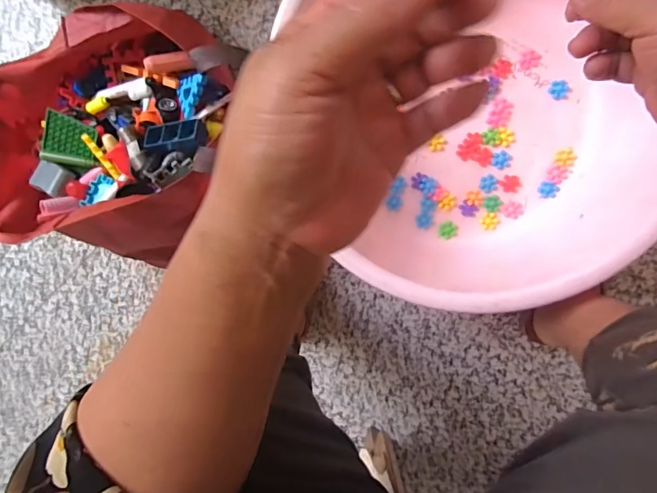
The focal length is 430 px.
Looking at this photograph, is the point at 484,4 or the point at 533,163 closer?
the point at 484,4

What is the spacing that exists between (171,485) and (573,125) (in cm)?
67.0

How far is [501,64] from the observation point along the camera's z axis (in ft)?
2.043

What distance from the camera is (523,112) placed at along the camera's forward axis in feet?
2.096

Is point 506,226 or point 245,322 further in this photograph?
point 506,226

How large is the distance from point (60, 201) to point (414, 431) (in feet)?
2.048

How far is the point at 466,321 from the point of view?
0.684 m

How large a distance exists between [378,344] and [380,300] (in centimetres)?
7.4

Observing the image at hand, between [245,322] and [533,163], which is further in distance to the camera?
[533,163]

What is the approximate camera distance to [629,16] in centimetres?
22.4

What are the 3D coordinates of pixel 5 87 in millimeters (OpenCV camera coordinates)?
(-409, -201, 550)

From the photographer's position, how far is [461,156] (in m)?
0.646

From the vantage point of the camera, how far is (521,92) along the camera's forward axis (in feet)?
2.074

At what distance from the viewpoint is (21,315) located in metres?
0.822

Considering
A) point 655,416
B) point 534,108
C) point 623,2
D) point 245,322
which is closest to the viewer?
point 245,322

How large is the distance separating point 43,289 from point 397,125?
2.748ft

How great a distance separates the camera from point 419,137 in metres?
0.200

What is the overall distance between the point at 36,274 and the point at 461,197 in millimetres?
762

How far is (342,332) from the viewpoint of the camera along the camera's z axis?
718 mm

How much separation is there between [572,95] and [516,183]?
14.4 centimetres

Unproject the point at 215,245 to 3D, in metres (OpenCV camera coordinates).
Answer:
(-0.043, -0.001, 0.164)

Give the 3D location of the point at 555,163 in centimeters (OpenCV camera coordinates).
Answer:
(33.0, -12.0, 63.1)

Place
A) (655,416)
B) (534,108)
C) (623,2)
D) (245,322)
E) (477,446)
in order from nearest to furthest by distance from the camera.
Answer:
(245,322) → (623,2) → (655,416) → (534,108) → (477,446)
